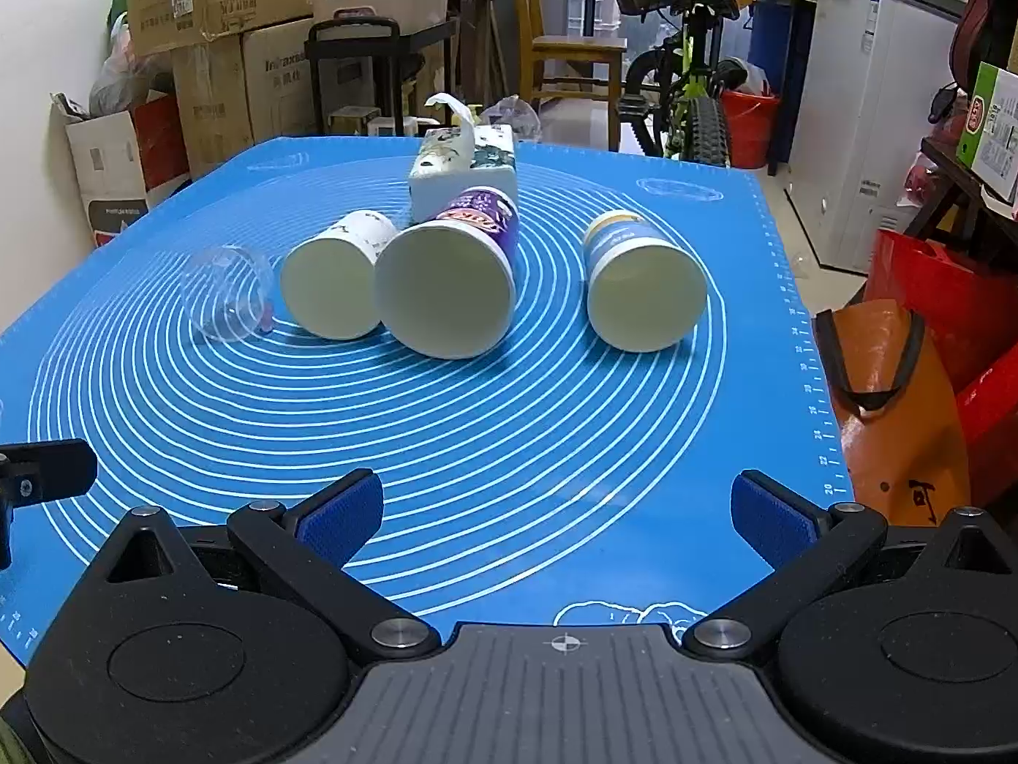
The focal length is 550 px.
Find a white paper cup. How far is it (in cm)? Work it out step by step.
Position in the image: (646, 288)
Endpoints: (587, 284), (704, 277)
Span in pixels = √((704 − 587)² + (284 − 277)²) = 117 px
Physical span ≈ 6.7 cm
Distance = focal length × physical span / span in pixels = 550 × 6.7 / 117 = 31.5 cm
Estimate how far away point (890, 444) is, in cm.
53.3
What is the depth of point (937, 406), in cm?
56.8
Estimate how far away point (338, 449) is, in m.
0.250
